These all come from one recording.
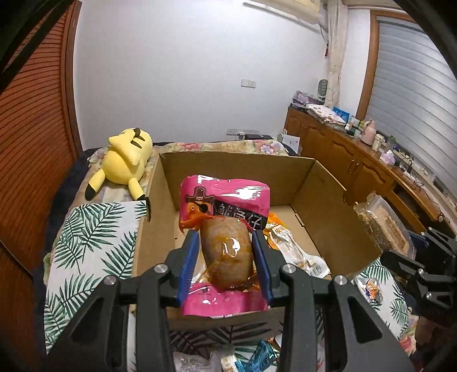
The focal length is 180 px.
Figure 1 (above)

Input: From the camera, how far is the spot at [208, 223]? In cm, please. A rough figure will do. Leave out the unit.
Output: 12
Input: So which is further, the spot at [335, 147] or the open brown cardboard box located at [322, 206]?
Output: spot at [335, 147]
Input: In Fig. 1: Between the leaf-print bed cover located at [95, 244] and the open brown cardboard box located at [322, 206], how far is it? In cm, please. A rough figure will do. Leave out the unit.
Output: 43
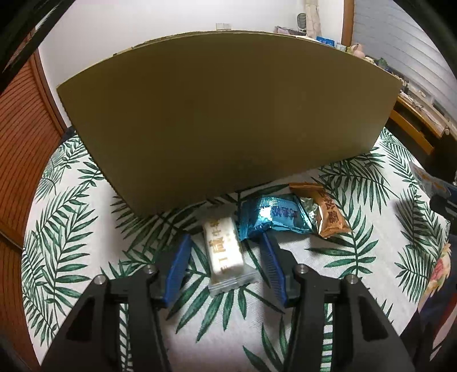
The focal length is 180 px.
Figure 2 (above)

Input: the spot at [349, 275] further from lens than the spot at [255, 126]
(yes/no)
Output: No
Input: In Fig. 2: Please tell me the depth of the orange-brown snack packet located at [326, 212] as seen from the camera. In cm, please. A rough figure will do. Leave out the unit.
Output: 12
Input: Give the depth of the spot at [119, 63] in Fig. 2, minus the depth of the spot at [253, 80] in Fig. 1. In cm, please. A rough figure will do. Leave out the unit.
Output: -163
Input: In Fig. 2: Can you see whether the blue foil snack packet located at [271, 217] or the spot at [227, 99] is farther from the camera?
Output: blue foil snack packet located at [271, 217]
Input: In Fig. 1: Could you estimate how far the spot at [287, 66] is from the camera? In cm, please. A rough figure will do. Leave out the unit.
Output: 162
